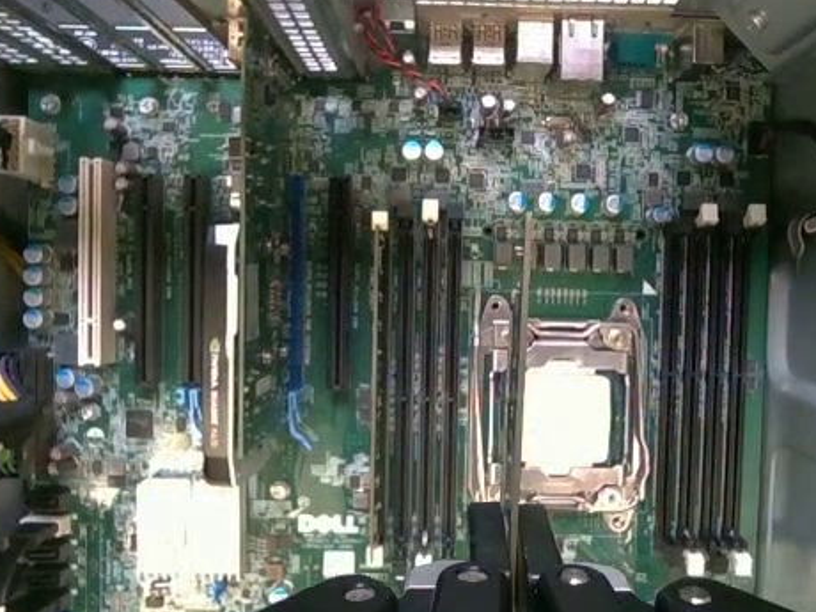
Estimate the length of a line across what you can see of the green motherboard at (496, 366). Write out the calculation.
True size ~ 30.5 cm
Edges: (58, 372), (764, 363)
Apparent size = sqrt((764 - 58)**2 + (372 - 363)**2) = 706 px
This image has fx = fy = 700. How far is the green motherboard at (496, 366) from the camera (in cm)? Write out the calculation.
Distance from the camera = focal length * true size / apparent size = 700 * 30.5 / 706 = 30.2 cm
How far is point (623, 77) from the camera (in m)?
0.30
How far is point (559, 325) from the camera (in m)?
0.30
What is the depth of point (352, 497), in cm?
30.6
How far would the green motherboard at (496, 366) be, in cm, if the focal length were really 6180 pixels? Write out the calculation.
Distance from the camera = focal length * true size / apparent size = 6180 * 30.5 / 706 = 267.0 cm
